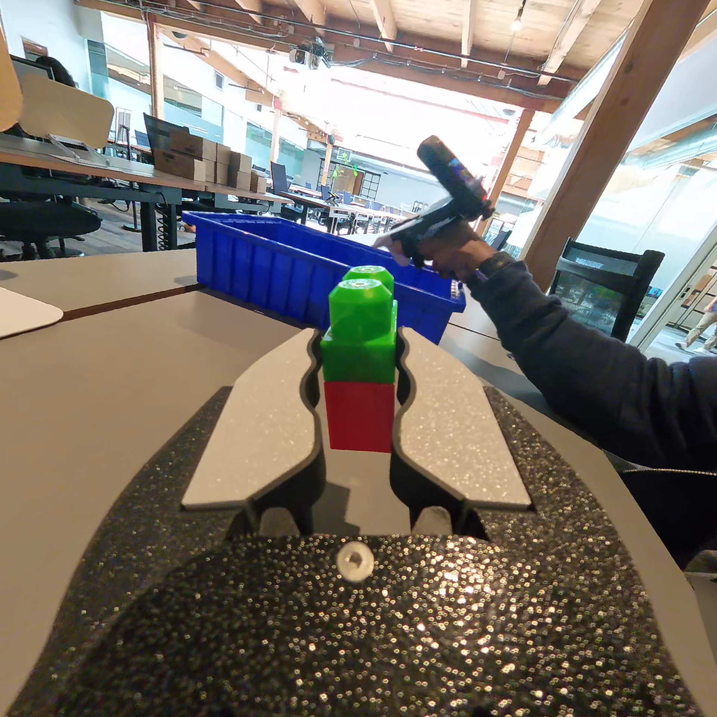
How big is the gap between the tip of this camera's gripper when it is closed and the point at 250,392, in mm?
65

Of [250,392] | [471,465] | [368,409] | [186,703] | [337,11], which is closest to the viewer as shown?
[186,703]

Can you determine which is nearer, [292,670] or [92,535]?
[292,670]

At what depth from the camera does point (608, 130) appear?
50.04 inches

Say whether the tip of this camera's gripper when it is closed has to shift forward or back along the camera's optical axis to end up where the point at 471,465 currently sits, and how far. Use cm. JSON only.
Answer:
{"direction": "back", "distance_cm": 7.4}

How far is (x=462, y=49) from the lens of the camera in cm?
423.7

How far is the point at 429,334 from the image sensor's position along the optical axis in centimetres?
40.4

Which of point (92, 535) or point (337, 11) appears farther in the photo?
point (337, 11)

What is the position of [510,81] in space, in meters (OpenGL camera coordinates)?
(2.365, 4.309, -4.687)

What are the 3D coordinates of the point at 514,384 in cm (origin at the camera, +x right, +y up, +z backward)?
(23.8, -4.0, -45.9)

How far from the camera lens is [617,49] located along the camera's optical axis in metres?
2.732

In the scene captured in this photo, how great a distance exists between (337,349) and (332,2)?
22.272 feet

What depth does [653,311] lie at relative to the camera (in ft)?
8.005

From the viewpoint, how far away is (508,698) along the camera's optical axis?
1.44 inches

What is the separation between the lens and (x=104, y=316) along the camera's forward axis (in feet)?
1.074

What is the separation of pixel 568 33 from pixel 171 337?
5414 mm

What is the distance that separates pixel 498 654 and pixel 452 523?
25 millimetres

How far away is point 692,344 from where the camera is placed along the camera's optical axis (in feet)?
11.178

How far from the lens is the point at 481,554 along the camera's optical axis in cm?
5.0

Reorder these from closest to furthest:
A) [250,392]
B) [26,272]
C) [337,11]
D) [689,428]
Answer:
[250,392] → [689,428] → [26,272] → [337,11]

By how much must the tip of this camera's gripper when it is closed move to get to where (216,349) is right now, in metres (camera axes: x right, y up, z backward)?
(-0.156, -0.001, -0.187)

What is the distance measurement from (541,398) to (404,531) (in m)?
0.342

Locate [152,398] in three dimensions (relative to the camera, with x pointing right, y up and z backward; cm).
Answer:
(-16.6, -3.2, -24.2)

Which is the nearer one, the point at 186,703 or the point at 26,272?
the point at 186,703

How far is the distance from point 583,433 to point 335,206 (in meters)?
4.283

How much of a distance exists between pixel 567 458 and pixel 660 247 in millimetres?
3615

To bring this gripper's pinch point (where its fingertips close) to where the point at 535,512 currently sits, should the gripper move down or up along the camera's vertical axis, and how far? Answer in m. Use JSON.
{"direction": "down", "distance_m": 0.042}
